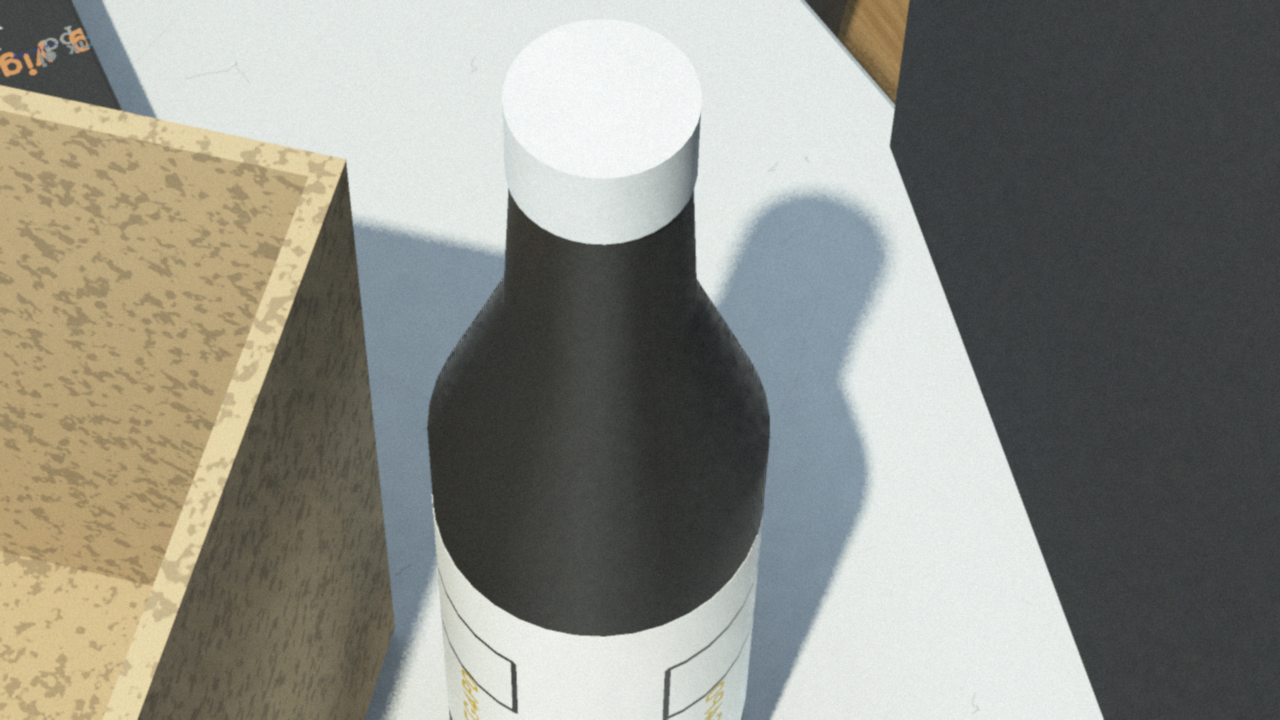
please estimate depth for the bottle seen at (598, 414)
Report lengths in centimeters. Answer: 52 centimetres
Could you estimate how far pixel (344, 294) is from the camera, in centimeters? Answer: 56 centimetres
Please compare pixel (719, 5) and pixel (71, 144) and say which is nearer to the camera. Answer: Pixel (71, 144)
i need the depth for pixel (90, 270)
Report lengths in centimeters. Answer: 58 centimetres
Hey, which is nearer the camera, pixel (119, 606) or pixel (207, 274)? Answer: Pixel (207, 274)
